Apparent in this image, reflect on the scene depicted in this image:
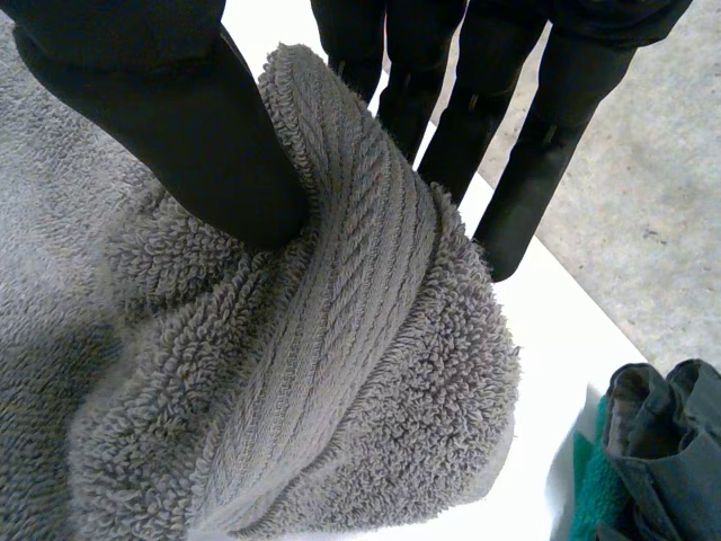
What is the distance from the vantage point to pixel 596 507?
0.857ft

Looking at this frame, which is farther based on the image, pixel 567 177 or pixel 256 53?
pixel 567 177

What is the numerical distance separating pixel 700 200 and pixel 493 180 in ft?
0.78

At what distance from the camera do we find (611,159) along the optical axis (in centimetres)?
54.2

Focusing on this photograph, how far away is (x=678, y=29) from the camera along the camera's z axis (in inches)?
18.72

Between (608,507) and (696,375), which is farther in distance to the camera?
(696,375)

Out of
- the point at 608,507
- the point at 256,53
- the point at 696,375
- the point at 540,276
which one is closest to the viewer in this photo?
the point at 608,507

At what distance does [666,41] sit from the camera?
0.48m

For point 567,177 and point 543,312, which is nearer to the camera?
point 543,312

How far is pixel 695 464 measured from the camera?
0.21m

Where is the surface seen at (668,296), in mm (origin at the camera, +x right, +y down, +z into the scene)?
(392, 38, 553)

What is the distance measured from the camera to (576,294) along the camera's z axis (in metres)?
0.57

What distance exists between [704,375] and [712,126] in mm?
322

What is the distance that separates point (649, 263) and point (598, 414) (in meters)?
0.27

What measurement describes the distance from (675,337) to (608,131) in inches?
10.84

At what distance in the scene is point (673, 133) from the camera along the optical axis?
50.3cm

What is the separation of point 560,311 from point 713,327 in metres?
0.21

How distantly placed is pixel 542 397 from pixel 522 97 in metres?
0.40

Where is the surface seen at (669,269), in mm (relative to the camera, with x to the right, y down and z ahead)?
(387, 4, 544)

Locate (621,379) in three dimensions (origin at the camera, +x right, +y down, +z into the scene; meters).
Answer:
(0.220, 0.093, 0.365)

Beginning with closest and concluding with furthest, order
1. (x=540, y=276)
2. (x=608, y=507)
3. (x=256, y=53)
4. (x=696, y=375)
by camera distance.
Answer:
(x=608, y=507), (x=696, y=375), (x=256, y=53), (x=540, y=276)

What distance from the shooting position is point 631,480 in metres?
0.23

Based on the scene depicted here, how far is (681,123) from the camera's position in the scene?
1.631 feet
